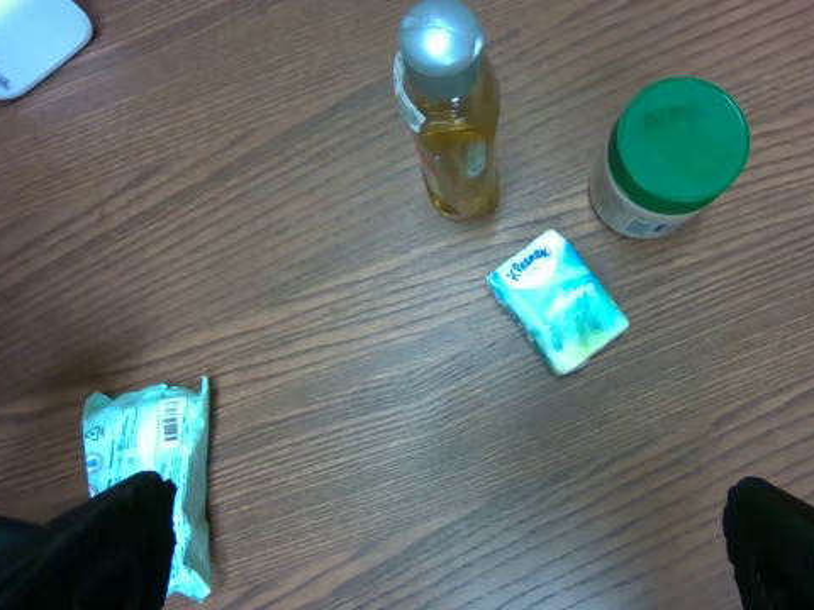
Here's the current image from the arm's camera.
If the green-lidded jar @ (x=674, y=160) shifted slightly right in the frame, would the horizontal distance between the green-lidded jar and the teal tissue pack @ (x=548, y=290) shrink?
no

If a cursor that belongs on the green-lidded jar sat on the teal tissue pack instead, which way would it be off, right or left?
left

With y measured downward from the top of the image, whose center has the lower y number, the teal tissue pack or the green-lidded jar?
the green-lidded jar

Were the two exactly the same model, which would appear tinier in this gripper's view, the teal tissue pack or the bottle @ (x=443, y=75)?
the teal tissue pack

